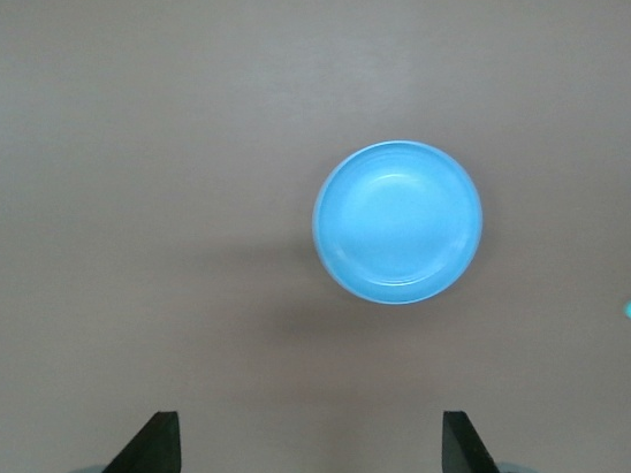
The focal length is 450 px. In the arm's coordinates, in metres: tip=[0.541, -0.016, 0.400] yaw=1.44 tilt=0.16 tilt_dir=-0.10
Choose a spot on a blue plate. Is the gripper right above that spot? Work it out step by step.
Blue plate: at (397, 221)
Going straight down, the gripper lands at: (330, 224)
Gap right in the picture ≈ 0.083 m
Gap up in the picture ≈ 0.000 m
Picture right, in the arm's axes = (cos(yaw), sin(yaw)) = (cos(1.44), sin(1.44)) = (0.130, 0.991)
Picture up, in the arm's axes = (-sin(yaw), cos(yaw)) = (-0.991, 0.130)
Move = gap right × picture right + gap up × picture up = 0.083 × (0.130, 0.991) + 0.000 × (-0.991, 0.130) = (0.011, 0.082) m
New position = tip + move = (0.541, -0.016) + (0.011, 0.082) = (0.552, 0.066) m
Distance to move = √(0.011² + 0.082²) = 0.083 m
Lined up (within 0.02 m)? 0.083 ≥ 0.02, so no
